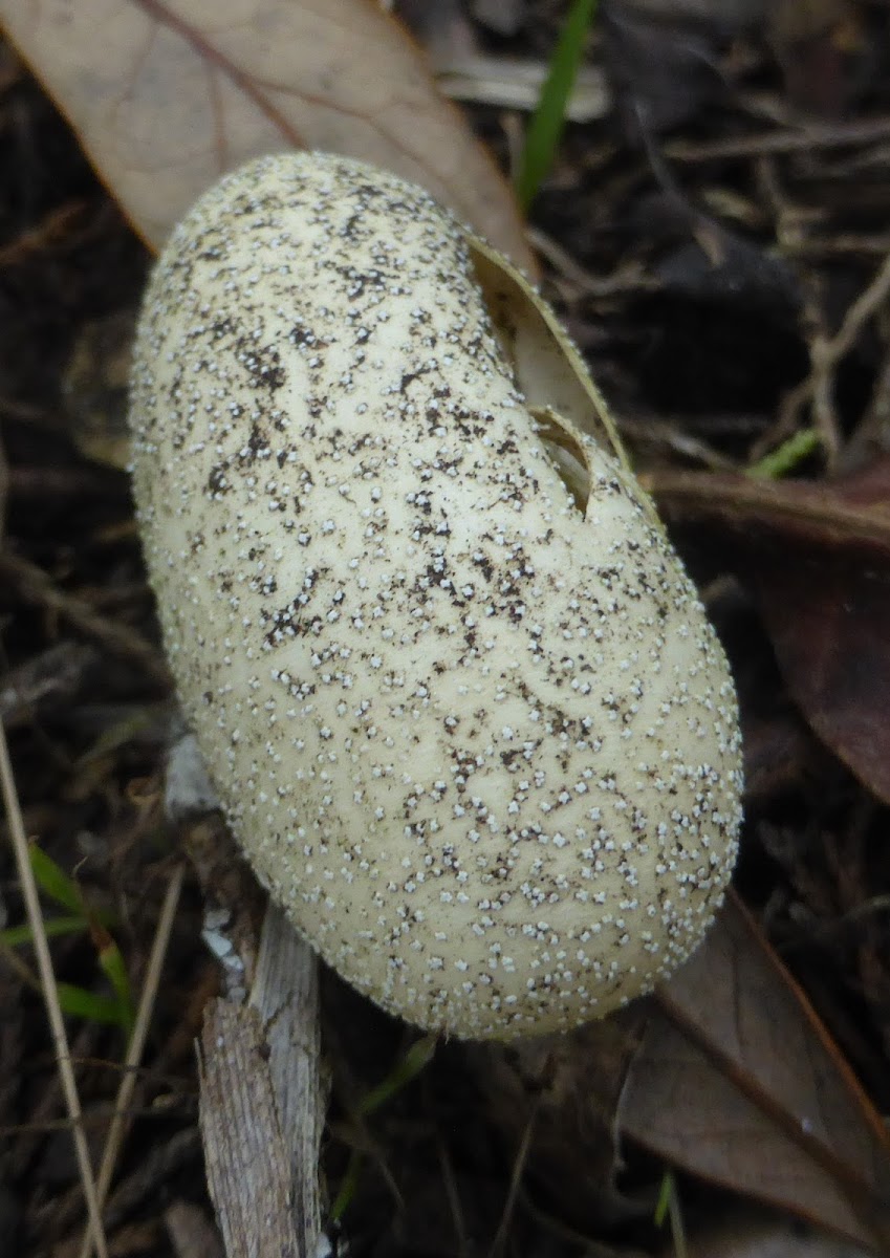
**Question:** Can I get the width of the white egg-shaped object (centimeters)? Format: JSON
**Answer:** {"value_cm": 1.8}

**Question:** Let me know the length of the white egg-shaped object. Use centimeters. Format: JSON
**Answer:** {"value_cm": 3.2}

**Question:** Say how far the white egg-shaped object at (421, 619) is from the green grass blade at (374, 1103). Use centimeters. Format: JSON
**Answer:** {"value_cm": 2.1}

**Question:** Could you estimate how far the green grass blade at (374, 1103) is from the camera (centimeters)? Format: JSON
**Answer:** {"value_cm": 6.6}

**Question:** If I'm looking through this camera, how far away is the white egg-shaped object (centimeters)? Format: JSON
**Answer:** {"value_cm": 5.8}

